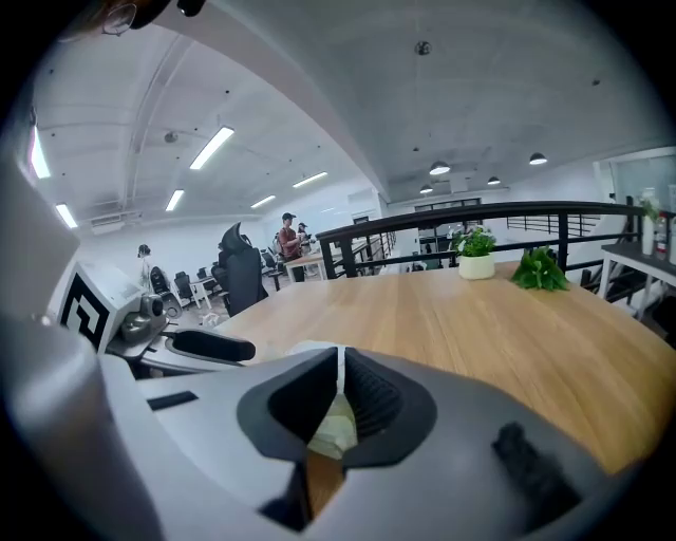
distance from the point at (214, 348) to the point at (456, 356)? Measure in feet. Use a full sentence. Between the point at (214, 348) and the point at (456, 356), the distance is 1.1ft.
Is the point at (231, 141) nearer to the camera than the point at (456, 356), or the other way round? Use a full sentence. When the point at (456, 356) and the point at (231, 141) are compared by distance to the camera, the closer is the point at (456, 356).
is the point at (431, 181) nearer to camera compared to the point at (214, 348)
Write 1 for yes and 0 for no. 0
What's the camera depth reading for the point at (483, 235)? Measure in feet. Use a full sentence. The distance between the camera and the point at (483, 235) comes out to 1.4ft.
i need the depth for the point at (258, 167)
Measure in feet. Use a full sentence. The range from the camera to the point at (258, 167) is 13.3ft.
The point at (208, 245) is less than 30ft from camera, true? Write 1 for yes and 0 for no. 1
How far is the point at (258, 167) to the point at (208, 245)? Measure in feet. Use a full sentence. In the real scene, the point at (258, 167) and the point at (208, 245) are separated by 10.4ft, point to point.
